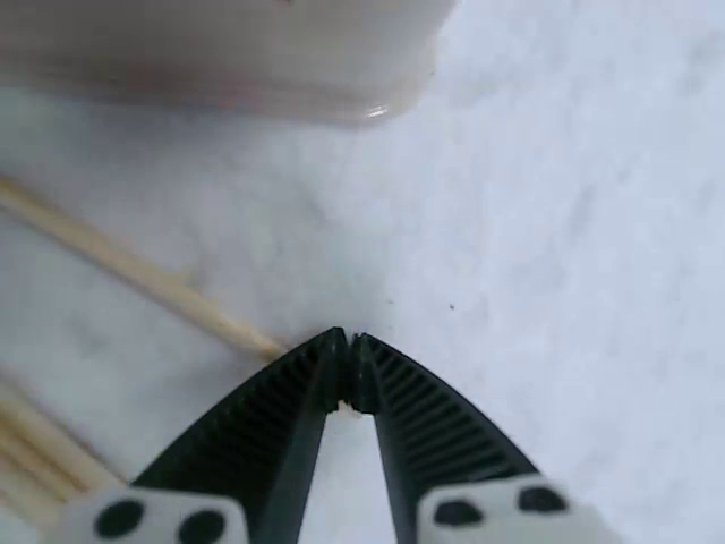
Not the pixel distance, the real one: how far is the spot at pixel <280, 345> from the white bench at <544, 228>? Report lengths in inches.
Roughly 3.2 in.
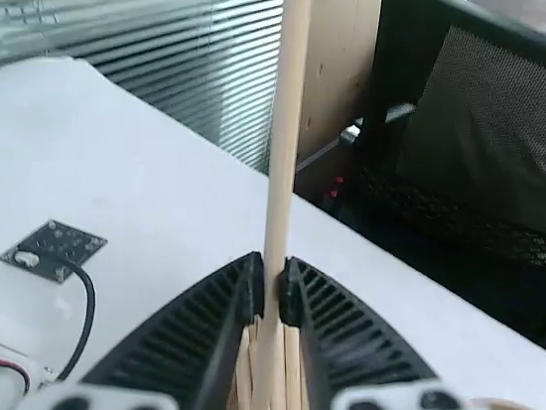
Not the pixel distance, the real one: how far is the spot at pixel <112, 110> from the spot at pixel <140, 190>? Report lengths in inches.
Roughly 5.7 in.
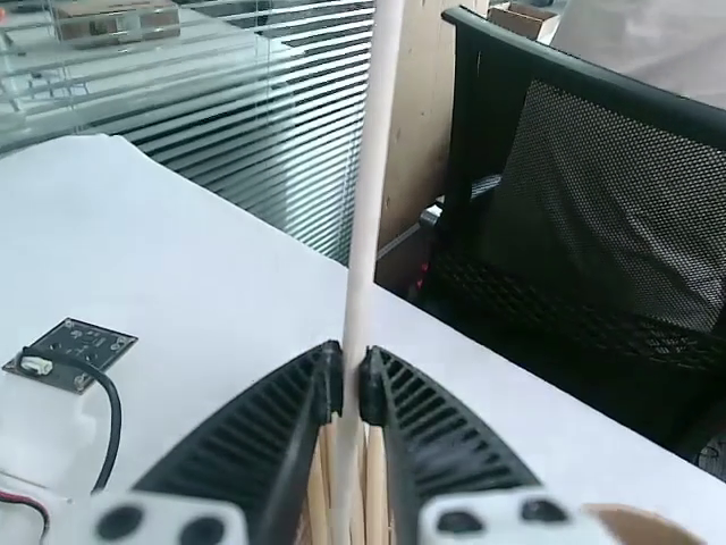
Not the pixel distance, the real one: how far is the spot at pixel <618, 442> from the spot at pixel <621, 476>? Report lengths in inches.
Roughly 1.1 in.
